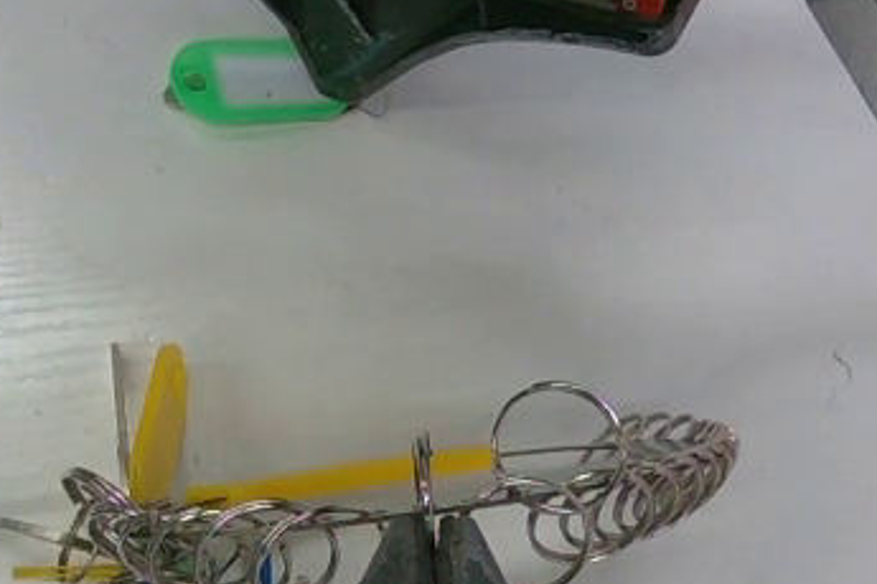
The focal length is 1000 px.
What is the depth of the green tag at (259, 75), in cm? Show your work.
True span ~ 2.2 cm
Opposite edges: (259, 39), (259, 123)
Span in pixels = 123 - 39 = 84 px
Distance from the camera = focal length * true span / span in pixels = 1000 * 2.2 / 84 = 26.2 cm
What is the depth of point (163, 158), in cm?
24.5
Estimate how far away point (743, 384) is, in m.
0.29
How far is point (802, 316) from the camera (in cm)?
30.6
